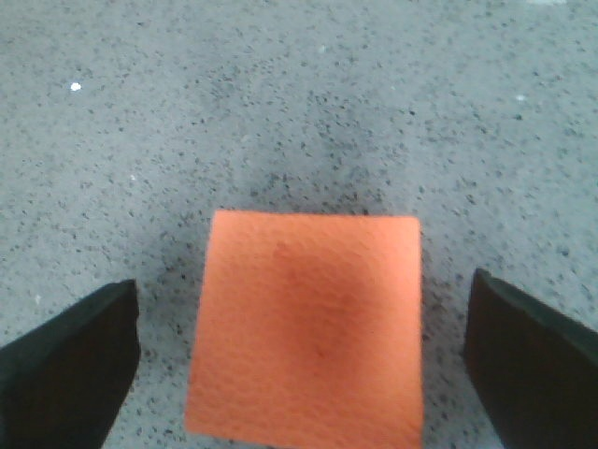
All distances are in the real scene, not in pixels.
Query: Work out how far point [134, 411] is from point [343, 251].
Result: 12cm
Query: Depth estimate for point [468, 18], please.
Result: 21cm
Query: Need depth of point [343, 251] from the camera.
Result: 12cm
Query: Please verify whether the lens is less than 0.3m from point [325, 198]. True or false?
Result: true
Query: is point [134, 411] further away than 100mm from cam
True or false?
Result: true
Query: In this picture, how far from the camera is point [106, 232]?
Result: 21cm
